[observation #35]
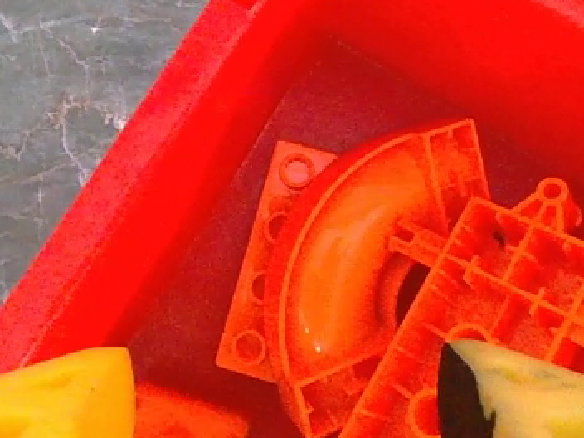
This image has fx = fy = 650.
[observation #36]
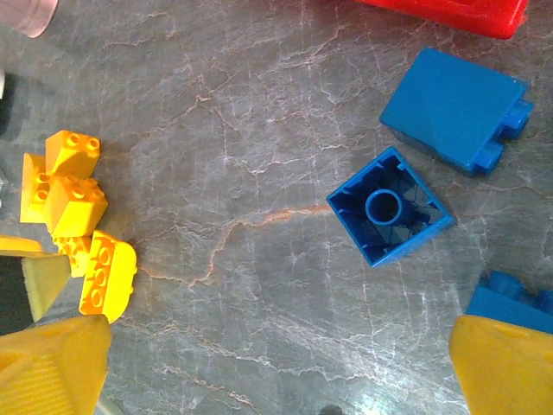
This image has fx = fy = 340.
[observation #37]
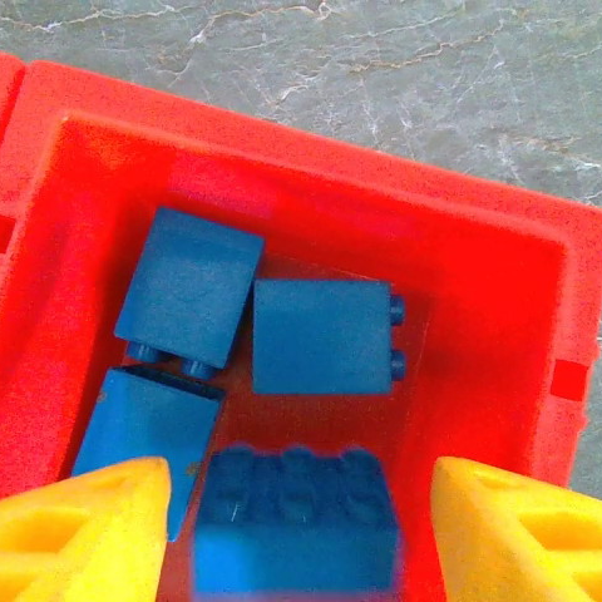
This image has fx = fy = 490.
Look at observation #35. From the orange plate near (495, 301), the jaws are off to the left as seen in the photo.
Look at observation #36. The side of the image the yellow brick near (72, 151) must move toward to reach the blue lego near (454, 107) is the right.
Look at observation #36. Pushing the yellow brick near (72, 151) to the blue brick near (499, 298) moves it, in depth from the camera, closer
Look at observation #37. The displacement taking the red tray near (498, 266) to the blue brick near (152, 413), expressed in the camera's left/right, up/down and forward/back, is 0.083 metres left, 0.038 metres down and 0.021 metres forward.
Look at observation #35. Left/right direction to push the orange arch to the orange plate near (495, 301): right.
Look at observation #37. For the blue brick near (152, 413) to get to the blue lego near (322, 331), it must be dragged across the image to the right.
